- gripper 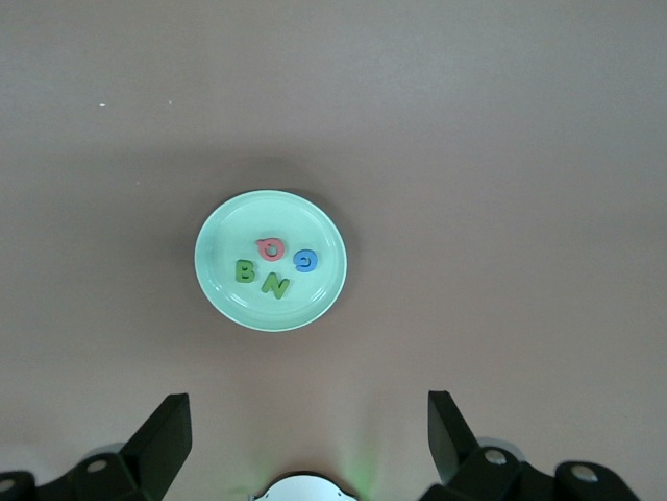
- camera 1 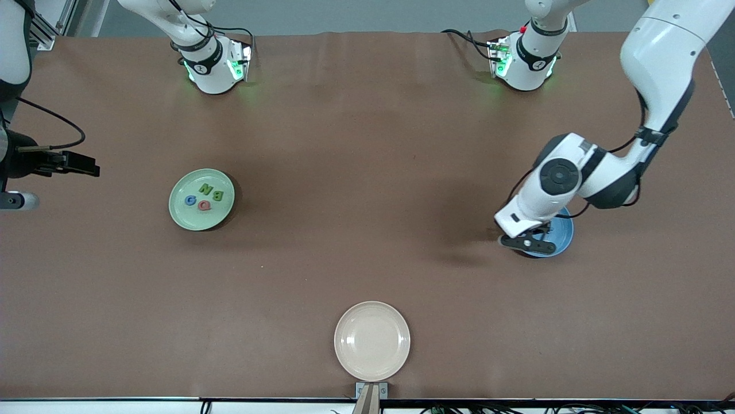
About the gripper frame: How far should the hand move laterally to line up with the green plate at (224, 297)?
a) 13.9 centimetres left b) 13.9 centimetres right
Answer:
a
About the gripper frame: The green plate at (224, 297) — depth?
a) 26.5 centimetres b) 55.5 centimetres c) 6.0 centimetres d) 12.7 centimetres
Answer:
b
